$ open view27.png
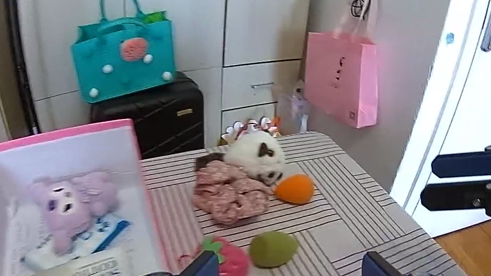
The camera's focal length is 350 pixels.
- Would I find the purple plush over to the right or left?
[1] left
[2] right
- 1
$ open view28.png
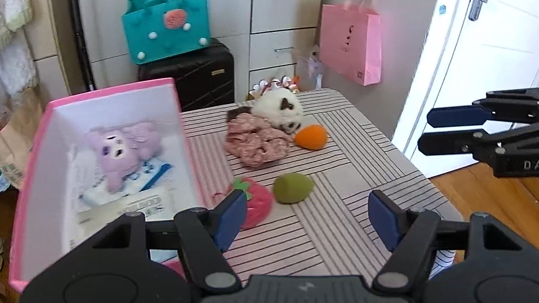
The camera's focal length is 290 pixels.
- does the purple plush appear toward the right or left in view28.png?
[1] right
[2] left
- 2
